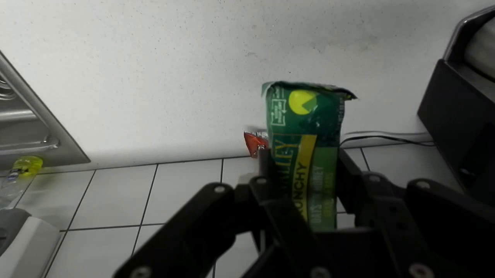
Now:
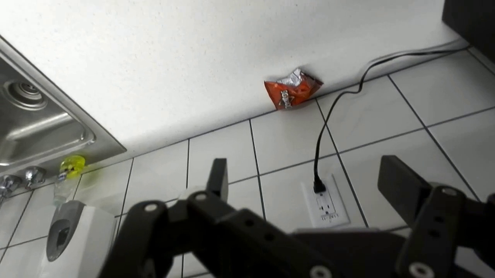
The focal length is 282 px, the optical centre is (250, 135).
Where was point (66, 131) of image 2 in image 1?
[28, 129]
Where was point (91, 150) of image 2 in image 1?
[52, 154]
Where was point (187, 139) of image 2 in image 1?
[155, 164]
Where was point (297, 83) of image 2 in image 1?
hidden
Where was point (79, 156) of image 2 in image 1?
[38, 158]
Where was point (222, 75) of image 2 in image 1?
[205, 115]
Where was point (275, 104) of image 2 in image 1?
[251, 152]
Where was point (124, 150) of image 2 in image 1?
[88, 161]
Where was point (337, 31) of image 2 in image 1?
hidden
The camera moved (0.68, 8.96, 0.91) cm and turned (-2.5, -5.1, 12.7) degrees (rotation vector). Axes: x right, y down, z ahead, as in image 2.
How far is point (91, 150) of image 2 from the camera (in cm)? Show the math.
Match in image 1: (52, 154)
Lens distortion: small
With the camera's turn undone = (52, 154) rotated by (2.5, 5.1, -12.7) degrees = (95, 179)
Parallax in y = 179 - 150 = 29 px
Pixels from centre = 179 - 135 = 44 px
Depth = (focal length * move down - pixels from centre * move ahead) / parallax = (282 * 8.96 - 44 * 0.91) / 29 = (2526.72 - 40.04) / 29 = 2486.68 / 29 = 85.7 cm
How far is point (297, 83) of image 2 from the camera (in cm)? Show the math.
Match in image 1: hidden, so can't triangulate
Depth by eye: about 71.5 cm
